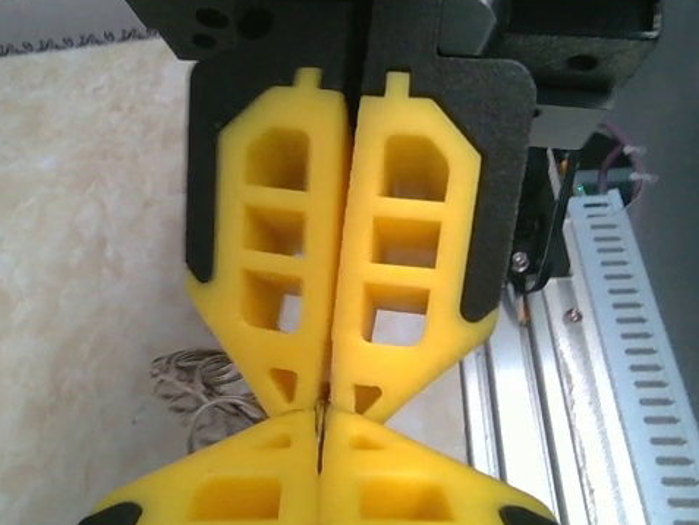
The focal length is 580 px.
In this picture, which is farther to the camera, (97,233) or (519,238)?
(97,233)

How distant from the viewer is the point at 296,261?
95mm

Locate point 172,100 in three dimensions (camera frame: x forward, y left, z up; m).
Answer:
(0.573, 0.182, 0.166)

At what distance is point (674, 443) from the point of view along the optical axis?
343 mm

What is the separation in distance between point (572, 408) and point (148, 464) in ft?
0.878

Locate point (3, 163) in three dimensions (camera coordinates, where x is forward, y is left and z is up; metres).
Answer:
(0.551, 0.347, 0.099)

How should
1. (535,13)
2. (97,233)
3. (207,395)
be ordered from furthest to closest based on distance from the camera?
(97,233) > (207,395) > (535,13)

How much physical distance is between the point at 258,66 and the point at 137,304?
0.384 meters

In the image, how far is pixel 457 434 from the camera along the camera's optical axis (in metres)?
0.360

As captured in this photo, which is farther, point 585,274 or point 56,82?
point 56,82

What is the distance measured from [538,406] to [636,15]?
29.7 centimetres

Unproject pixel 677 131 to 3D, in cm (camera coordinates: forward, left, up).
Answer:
(46.7, -26.2, 10.5)

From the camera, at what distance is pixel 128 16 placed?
0.692 metres

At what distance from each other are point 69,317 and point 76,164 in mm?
173

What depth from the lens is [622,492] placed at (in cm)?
33.2

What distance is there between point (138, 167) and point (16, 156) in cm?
14.4

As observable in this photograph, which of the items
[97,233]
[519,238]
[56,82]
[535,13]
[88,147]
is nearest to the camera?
[535,13]

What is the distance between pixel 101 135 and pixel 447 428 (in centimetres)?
42.8

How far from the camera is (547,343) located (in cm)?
38.4

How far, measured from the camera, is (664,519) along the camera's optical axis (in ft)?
1.059

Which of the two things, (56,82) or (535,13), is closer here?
(535,13)

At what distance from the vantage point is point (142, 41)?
0.640 metres

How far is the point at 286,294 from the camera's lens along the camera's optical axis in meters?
0.109
